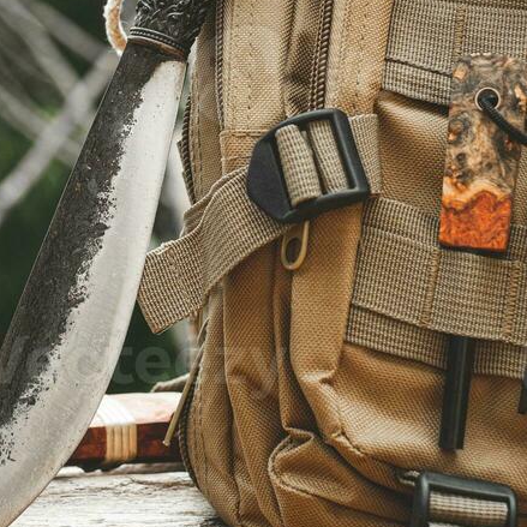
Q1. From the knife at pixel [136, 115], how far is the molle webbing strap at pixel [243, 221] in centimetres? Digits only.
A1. 4.7

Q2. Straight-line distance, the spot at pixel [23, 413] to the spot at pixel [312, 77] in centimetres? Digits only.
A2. 13.2

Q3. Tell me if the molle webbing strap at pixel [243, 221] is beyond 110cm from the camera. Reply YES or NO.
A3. NO

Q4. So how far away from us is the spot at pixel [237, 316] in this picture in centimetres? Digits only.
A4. 52.5

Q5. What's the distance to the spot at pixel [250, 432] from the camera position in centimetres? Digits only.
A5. 51.8

